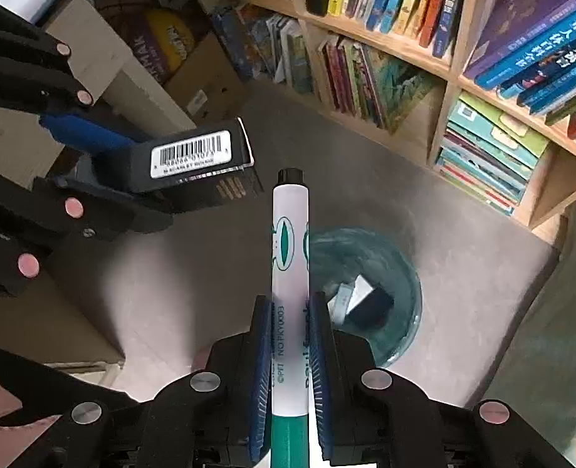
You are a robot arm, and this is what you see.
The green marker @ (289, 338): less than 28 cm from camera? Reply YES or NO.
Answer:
YES
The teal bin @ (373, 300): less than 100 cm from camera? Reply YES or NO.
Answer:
YES
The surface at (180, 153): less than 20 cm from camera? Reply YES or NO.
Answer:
YES
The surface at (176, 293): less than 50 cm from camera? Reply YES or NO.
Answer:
NO
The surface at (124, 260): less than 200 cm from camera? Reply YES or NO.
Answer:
YES
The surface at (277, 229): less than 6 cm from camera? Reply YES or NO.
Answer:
NO
